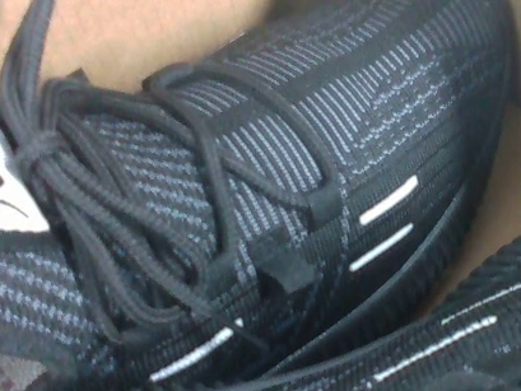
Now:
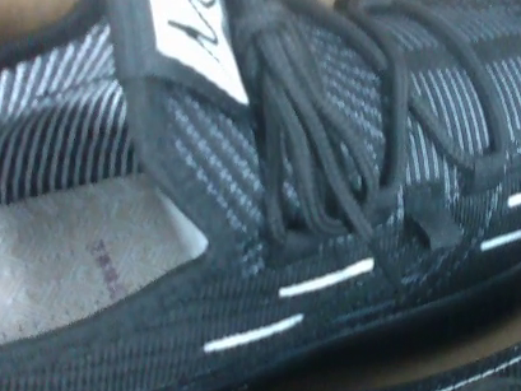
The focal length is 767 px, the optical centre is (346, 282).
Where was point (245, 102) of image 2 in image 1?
[44, 228]
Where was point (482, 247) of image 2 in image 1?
[351, 269]
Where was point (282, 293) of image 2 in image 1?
[153, 378]
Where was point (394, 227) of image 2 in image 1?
[249, 283]
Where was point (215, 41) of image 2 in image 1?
[0, 182]
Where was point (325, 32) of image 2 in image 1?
[128, 123]
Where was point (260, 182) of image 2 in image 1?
[82, 296]
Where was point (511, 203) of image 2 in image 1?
[364, 221]
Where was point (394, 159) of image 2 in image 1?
[223, 225]
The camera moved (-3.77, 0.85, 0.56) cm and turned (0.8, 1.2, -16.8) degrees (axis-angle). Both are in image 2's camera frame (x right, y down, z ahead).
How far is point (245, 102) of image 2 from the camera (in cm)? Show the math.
Same point in image 1: (44, 228)
Lens distortion: small
Corrected for the turn = (44, 228) rotated by (-0.8, -1.2, 16.8) degrees = (53, 150)
Shift in x = 53 − 245 = -192 px
Pixels from centre = 53 − 346 = -293 px
Depth = (focal length × move right − pixels from centre × move ahead) ÷ shift = (767 × (-3.77) − (-293) × 0.56) ÷ (-192) = (-2891.59 − (-164.08)) ÷ (-192) = -2727.51 ÷ (-192) = 14.2 cm
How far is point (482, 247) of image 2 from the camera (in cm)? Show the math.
Same point in image 1: (351, 269)
Lens distortion: small
Corrected for the turn = (351, 269) rotated by (-0.8, -1.2, 16.8) degrees = (337, 279)
Shift in x = 337 − 482 = -145 px
Pixels from centre = 337 − 346 = -9 px
Depth = (focal length × move right − pixels from centre × move ahead) ÷ shift = (767 × (-3.77) − (-9) × 0.56) ÷ (-145) = (-2891.59 − (-5.04)) ÷ (-145) = -2886.55 ÷ (-145) = 19.9 cm
